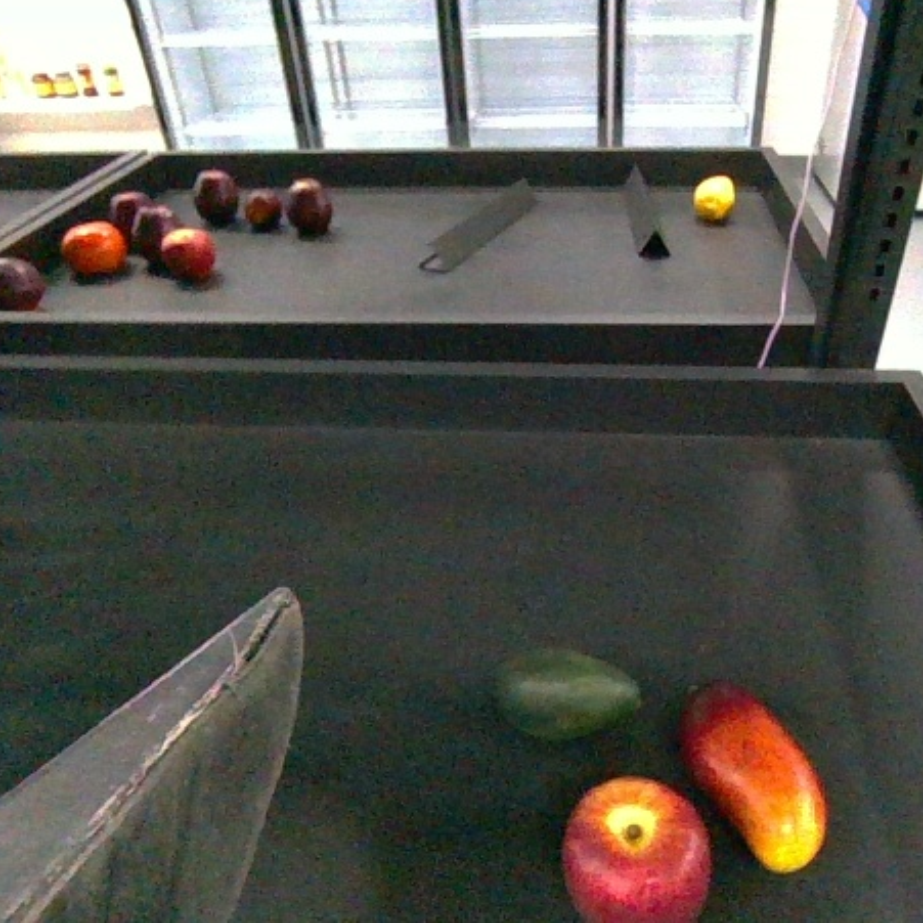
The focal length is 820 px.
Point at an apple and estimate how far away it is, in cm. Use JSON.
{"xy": [637, 854], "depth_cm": 42.3}
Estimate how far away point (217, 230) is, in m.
1.389
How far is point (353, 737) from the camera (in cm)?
54.8
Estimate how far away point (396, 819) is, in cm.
49.9
